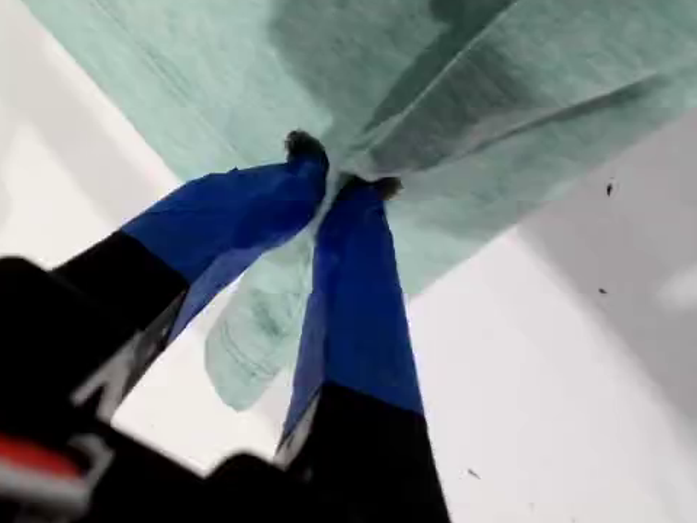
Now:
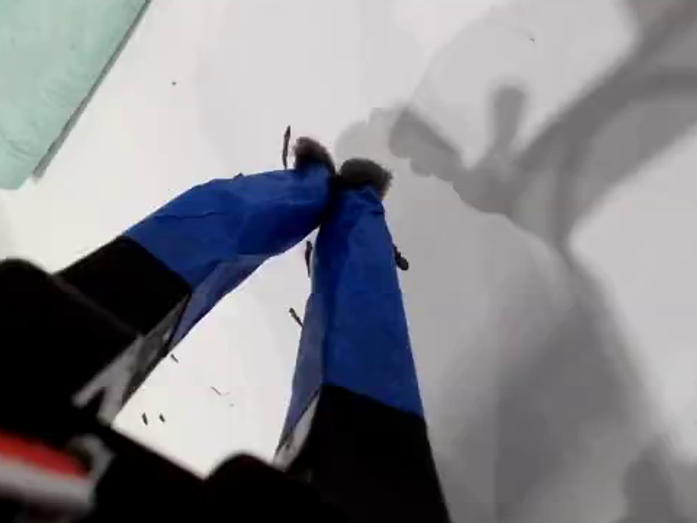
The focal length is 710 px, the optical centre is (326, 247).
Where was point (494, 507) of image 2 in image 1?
out of view
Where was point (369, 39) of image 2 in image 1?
out of view
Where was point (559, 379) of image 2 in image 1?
out of view
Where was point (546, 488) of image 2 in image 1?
out of view
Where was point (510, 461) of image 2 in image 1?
out of view
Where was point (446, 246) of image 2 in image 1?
out of view
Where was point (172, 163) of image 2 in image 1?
[602, 373]
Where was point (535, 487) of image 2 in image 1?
out of view
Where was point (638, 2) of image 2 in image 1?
out of view
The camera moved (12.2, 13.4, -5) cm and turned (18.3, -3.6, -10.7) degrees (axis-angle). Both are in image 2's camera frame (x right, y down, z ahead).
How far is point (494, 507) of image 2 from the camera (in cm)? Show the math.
Match in image 1: out of view, so can't triangulate
Depth ≈ 16.8 cm
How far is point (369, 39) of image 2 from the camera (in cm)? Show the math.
Match in image 1: out of view, so can't triangulate
Depth ≈ 16.3 cm
